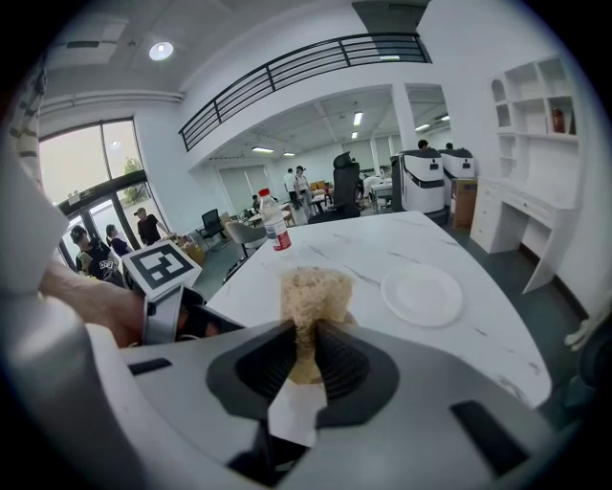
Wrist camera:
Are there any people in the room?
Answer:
Yes, there are several people in the background.
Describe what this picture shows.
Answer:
A gripper holds a rough, tan, sponge-like object over a white marbled table with a bottle and a white plate on it, in a large room with people, chairs and machines in the background.
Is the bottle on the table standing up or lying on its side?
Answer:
standing upright
please estimate depth for the plate at pixel (421, 294)
Answer:
22 centimetres
Tell me the distance between the plate at pixel (421, 294) and the spot at pixel (256, 197).
Answer:
569 centimetres
